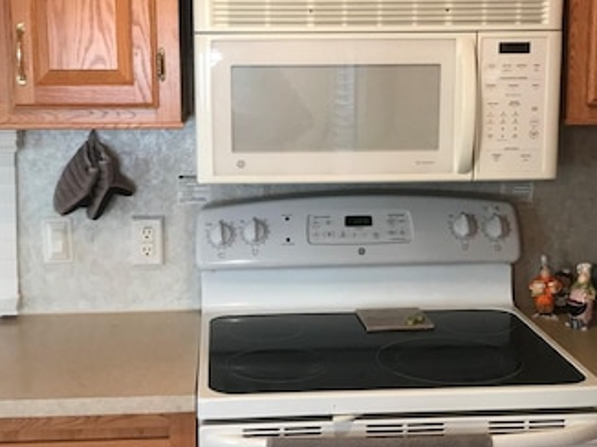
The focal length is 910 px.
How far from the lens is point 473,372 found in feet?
6.00

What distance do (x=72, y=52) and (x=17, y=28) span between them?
0.12 metres

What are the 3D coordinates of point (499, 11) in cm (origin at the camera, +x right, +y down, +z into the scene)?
(41, -44, 187)

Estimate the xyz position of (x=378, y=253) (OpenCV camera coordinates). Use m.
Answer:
(0.19, 0.07, 2.18)

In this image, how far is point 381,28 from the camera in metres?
1.85

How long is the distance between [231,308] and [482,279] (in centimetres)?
62

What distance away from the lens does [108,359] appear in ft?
6.28

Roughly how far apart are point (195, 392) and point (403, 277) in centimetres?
71

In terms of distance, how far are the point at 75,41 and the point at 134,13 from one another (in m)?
0.13

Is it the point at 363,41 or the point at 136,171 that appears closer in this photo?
the point at 363,41

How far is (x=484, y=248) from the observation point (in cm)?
221

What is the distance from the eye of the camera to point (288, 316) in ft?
7.17

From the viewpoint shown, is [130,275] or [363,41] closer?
[363,41]

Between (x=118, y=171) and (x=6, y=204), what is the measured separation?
0.28m

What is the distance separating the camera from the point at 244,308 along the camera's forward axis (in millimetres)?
2205

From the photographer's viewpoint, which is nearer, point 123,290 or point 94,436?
point 94,436

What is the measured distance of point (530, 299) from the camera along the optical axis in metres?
2.34

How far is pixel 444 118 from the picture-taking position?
1.88 m

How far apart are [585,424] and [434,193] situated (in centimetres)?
73

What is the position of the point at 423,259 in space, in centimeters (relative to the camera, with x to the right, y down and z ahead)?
(30, 9, 219)

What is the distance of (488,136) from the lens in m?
1.90
